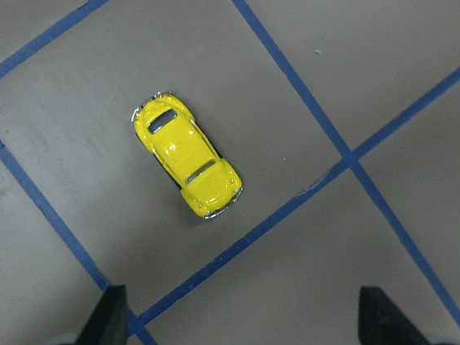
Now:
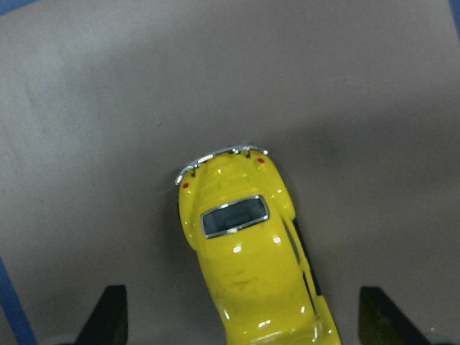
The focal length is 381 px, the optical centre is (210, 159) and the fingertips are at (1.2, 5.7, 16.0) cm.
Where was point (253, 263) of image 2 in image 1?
[176, 136]
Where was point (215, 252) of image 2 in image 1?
[158, 138]
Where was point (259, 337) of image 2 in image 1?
[191, 171]
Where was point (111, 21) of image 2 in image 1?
[74, 54]
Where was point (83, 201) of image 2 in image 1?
[85, 151]
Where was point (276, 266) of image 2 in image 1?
[187, 134]
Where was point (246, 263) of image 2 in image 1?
[173, 137]
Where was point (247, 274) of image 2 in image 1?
[175, 141]
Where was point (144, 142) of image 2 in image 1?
[109, 110]
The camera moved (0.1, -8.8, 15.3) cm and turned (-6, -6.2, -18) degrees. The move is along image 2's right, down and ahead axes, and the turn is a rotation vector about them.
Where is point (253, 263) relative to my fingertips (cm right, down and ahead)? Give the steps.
Same point in image 1: (176, 136)
Lens distortion: small
Corrected for the turn = (176, 136) rotated by (6, 6.2, 18) degrees = (232, 93)
Parallax in y = 93 - 263 = -170 px
Pixels from centre = 93 - 159 = -66 px
Depth = (focal length · move down - pixels from centre · move ahead) / parallax = (381 · (-8.8) - (-66) · 15.3) / (-170) = (-3352.8 - (-1009.8)) / (-170) = -2343 / (-170) = 13.8 cm
Right of the camera = (x - centre x) · depth / focal length = (253 - 210) · 13.8 / 381 = 1.6 cm
Down from the camera = (y - centre y) · depth / focal length = (263 - 159) · 13.8 / 381 = 3.8 cm
From the fingertips = (right, down, depth) - fingertips = (1.6, 3.8, 13.8) - (1.2, 5.7, 16.0) = (0.4, -1.9, -2.2) cm
Between the fingers? no
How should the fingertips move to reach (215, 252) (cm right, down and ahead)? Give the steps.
Same point in image 1: (158, 138)
Lens distortion: small
Corrected for the turn = (158, 138) rotated by (6, 6.2, 18) degrees = (214, 90)
Parallax in y = 90 - 252 = -162 px
Pixels from centre = 90 - 159 = -69 px
Depth = (focal length · move down - pixels from centre · move ahead) / parallax = (381 · (-8.8) - (-69) · 15.3) / (-162) = (-3352.8 - (-1055.7)) / (-162) = -2297.1 / (-162) = 14.2 cm
Right of the camera = (x - centre x) · depth / focal length = (215 - 210) · 14.2 / 381 = 0.2 cm
Down from the camera = (y - centre y) · depth / focal length = (252 - 159) · 14.2 / 381 = 3.5 cm
From the fingertips = (right, down, depth) - fingertips = (0.2, 3.5, 14.2) - (1.2, 5.7, 16.0) = (-1.0, -2.2, -1.8) cm
Between the fingers? no
